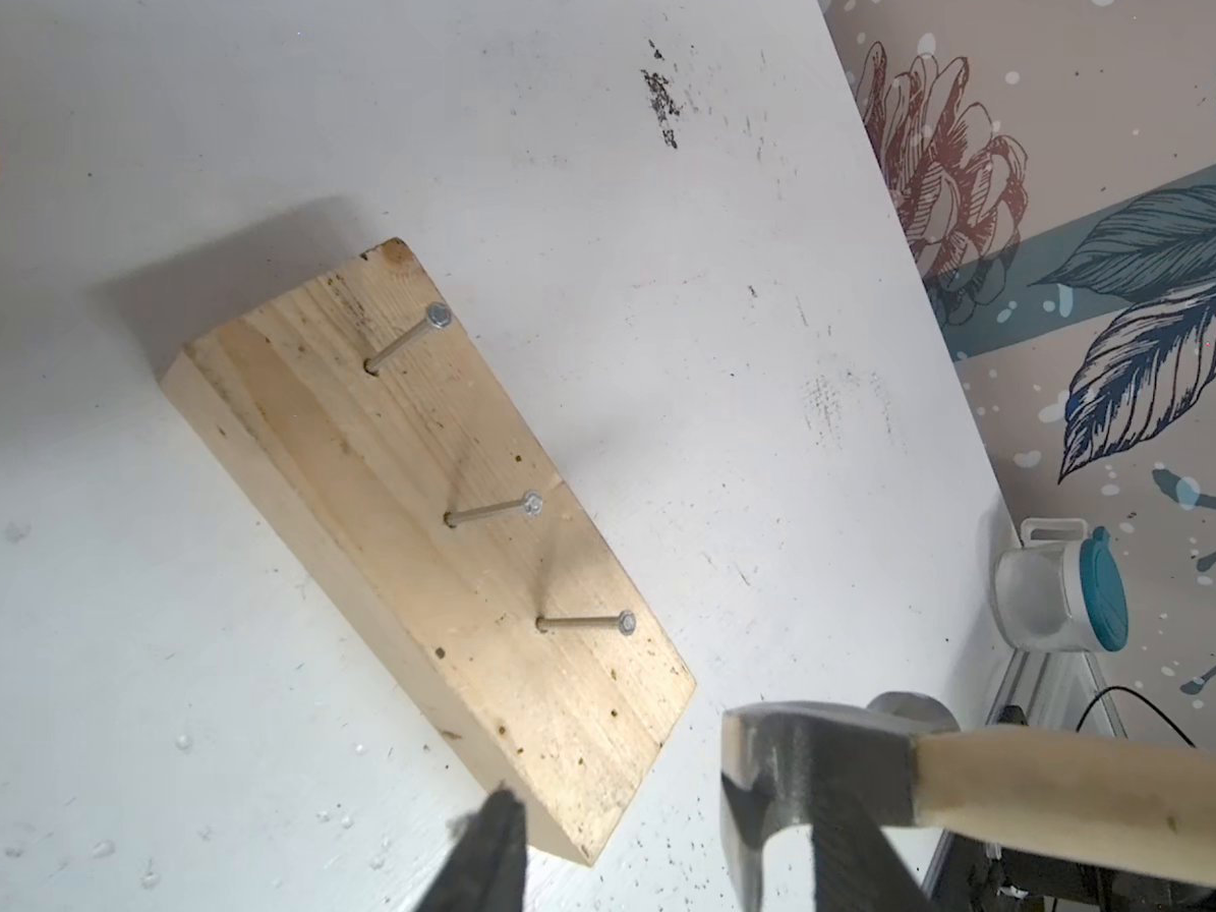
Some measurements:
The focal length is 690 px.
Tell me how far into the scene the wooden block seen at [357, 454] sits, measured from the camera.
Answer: 213 millimeters
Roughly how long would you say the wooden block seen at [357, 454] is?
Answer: 199 millimeters
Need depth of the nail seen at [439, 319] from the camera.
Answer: 229 millimeters
